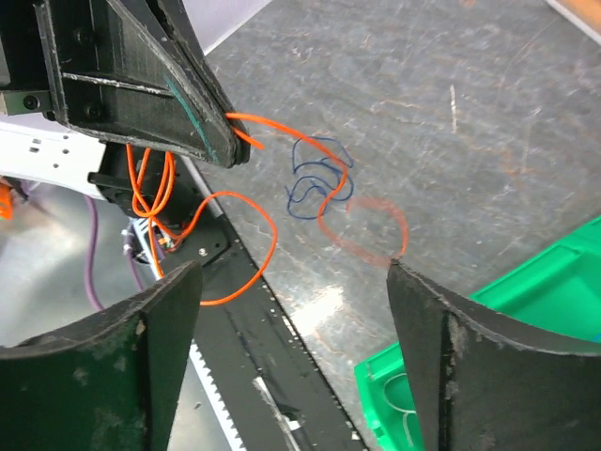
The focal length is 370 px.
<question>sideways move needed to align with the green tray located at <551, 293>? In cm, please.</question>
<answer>24.6 cm right</answer>
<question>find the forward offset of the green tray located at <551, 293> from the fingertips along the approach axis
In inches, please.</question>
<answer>About 3.4 in</answer>
